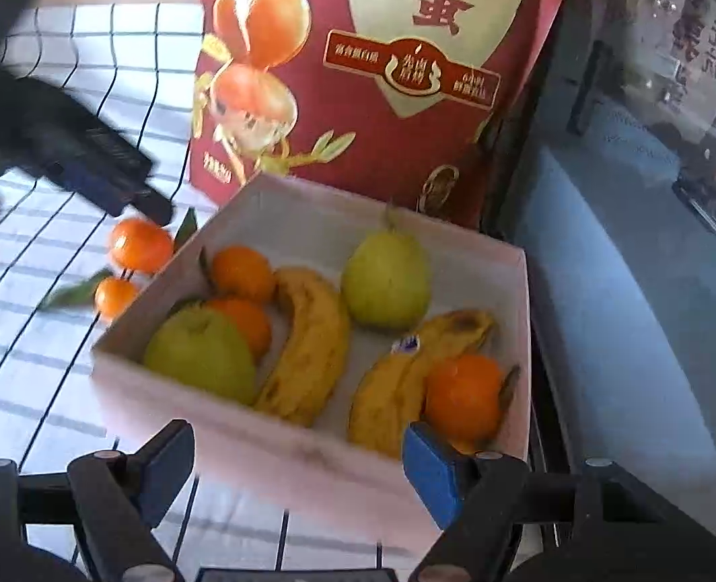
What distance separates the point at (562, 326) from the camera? Roughly 0.300 metres from the viewpoint.
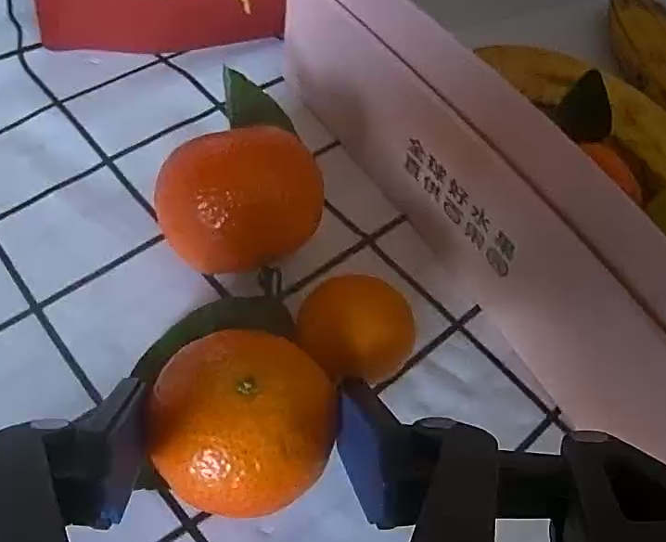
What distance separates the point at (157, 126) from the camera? Roughly 0.234 metres from the viewpoint.
